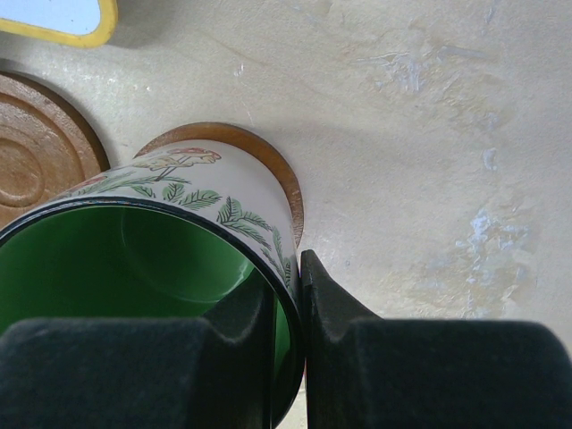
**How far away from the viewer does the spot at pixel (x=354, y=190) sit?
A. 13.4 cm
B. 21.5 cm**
B

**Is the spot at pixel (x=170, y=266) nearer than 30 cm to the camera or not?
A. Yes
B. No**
A

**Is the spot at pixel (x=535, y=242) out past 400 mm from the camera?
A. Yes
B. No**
B

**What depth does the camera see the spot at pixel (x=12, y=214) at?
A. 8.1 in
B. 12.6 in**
A

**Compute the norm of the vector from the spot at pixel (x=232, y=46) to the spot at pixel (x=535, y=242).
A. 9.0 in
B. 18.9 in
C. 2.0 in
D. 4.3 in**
A

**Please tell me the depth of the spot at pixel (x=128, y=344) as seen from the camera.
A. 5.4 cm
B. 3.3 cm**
B

